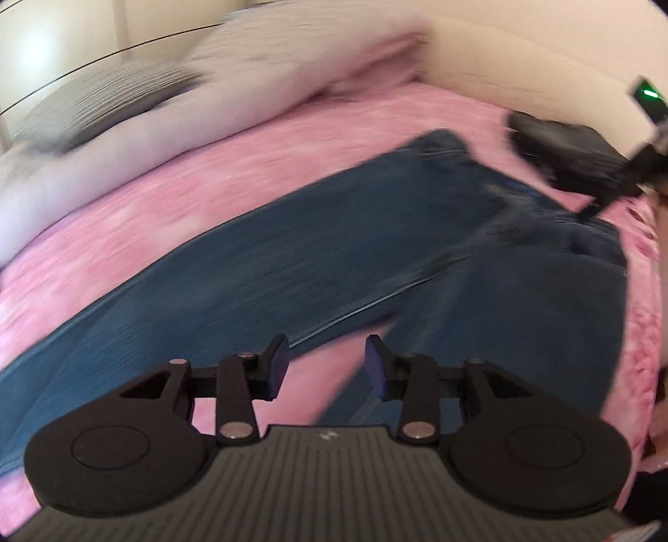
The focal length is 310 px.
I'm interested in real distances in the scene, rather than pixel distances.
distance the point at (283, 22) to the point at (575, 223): 35 in.
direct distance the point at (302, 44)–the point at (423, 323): 28 in.
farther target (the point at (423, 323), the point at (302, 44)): The point at (302, 44).
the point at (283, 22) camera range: 26 in.
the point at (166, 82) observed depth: 22 in.
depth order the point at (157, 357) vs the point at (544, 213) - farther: The point at (544, 213).
